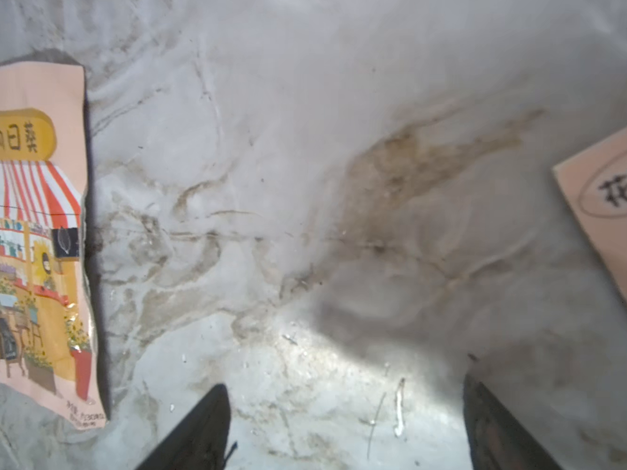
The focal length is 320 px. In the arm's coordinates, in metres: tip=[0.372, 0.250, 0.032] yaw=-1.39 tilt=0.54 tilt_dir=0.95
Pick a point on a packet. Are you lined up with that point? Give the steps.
Packet: pixel (19, 111)
Going straight down, the gripper lands at: (365, 375)
Offset right in the picture ≈ -0.174 m
Offset up in the picture ≈ 0.093 m
Picture right, in the arm's axes = (cos(yaw), sin(yaw)) = (cos(-1.39), sin(-1.39)) = (0.180, -0.984)
Picture up, in the arm's axes = (-sin(yaw), cos(yaw)) = (0.984, 0.180)
Move = offset right * picture right + offset up * picture up = -0.174 * (0.180, -0.984) + 0.093 * (0.984, 0.180) = (0.060, 0.188) m
Target = tip + move = (0.372, 0.250) + (0.060, 0.188) = (0.432, 0.438) m
Length of the move = sqrt(0.060^2 + 0.188^2) = 0.197 m
Lined up (within 0.02 m)? 0.197 >= 0.02, so no
